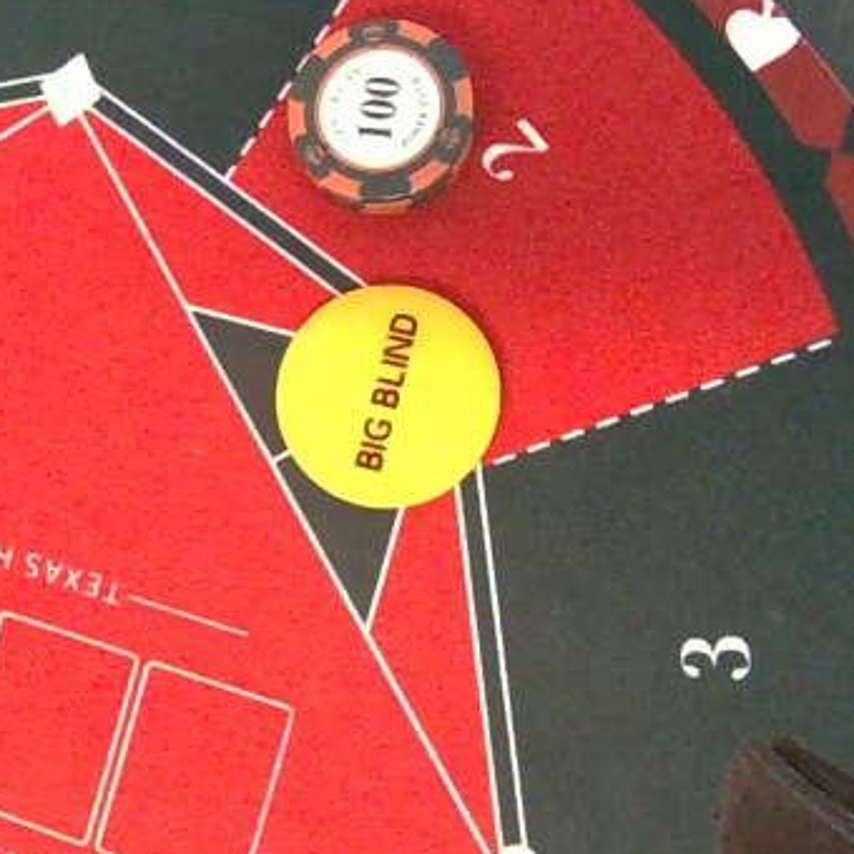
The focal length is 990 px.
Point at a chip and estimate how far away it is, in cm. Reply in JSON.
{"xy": [378, 99], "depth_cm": 21.0}
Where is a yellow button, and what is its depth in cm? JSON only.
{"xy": [390, 372], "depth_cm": 21.4}
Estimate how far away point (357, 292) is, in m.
0.216
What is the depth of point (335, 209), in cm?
22.1
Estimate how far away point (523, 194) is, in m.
0.214
